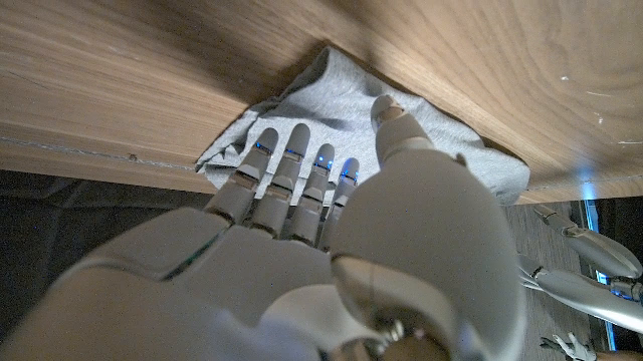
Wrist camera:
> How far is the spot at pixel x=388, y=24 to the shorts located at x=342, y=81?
36 millimeters
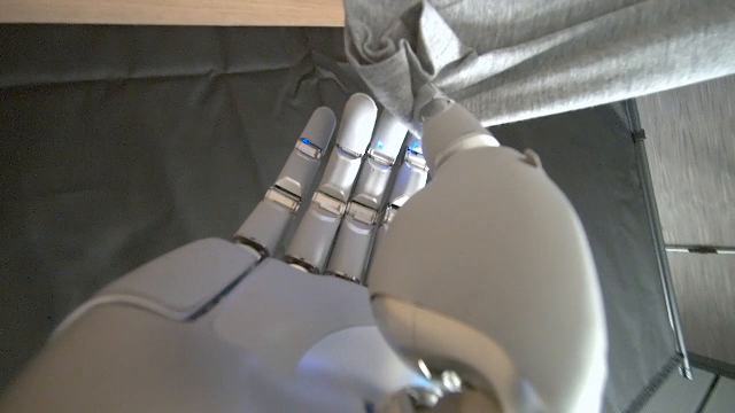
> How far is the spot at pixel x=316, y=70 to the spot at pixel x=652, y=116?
880 millimeters
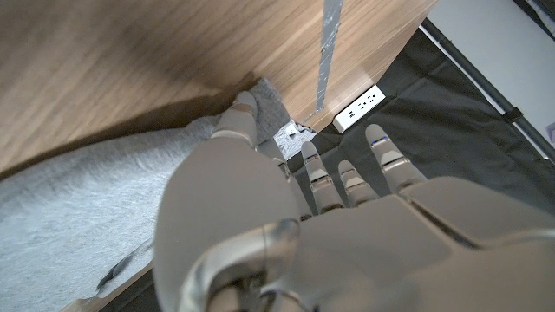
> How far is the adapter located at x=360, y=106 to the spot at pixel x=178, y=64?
548 millimeters
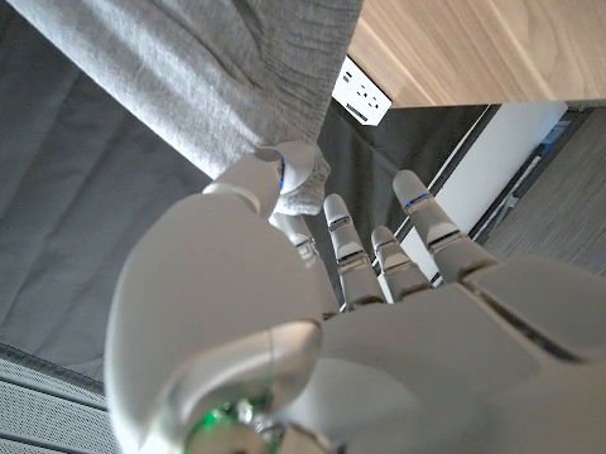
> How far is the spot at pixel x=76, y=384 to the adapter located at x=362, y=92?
827 millimeters
